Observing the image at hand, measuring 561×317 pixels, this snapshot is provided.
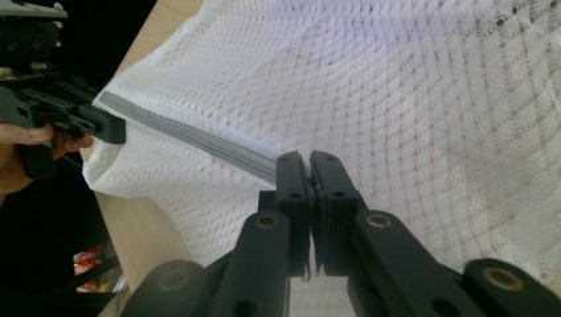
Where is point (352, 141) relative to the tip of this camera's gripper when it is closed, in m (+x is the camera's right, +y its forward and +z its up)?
(0.028, 0.034, 0.015)

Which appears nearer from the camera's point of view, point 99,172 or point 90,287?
point 99,172

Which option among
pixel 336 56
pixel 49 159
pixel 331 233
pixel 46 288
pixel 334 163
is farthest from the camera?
pixel 46 288

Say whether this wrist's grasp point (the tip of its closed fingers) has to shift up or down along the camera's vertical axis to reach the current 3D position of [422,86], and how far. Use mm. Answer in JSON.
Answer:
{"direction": "up", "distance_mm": 42}

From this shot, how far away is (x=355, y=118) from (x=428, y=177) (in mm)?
51

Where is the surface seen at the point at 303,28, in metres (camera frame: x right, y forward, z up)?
(0.016, 0.195, 0.088)

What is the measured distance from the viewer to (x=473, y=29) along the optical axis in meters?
0.125

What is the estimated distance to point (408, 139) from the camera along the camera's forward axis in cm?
13.7

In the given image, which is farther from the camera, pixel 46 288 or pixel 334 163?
pixel 46 288

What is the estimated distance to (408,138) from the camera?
0.456ft

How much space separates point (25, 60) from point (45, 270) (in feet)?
4.939

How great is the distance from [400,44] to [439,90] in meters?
0.034

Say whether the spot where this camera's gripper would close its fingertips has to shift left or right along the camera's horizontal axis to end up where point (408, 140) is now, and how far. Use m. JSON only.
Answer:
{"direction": "right", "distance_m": 0.052}

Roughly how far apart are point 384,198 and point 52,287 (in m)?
1.709

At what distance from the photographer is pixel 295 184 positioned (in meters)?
0.083

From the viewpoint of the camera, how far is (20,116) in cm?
19.7

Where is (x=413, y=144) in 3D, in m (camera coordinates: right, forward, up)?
(0.063, 0.136, 0.006)

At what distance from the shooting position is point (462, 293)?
0.047 m

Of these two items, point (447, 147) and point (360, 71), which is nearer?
point (447, 147)

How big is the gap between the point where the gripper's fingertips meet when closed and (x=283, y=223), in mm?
47

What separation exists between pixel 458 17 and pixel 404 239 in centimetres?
11.9

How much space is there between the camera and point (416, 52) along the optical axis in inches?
5.76

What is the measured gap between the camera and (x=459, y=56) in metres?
0.131

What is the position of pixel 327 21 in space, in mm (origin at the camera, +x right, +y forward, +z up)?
(31, 185, 88)

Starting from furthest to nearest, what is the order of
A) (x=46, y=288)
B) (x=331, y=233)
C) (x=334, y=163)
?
(x=46, y=288)
(x=334, y=163)
(x=331, y=233)

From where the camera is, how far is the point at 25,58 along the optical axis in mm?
213

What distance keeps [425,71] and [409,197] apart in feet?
0.220
